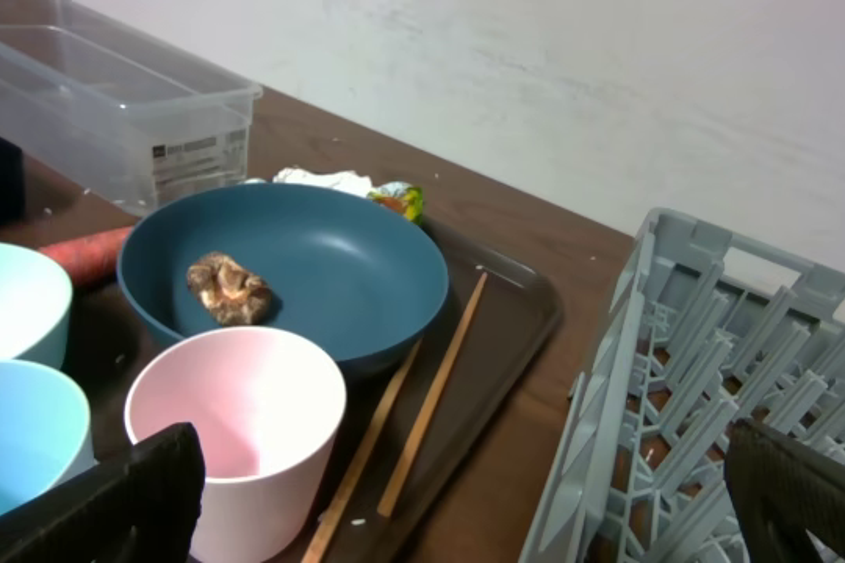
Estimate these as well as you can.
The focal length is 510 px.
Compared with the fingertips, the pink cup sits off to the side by 0.11m to the left.
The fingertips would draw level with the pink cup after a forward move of 0.11m.
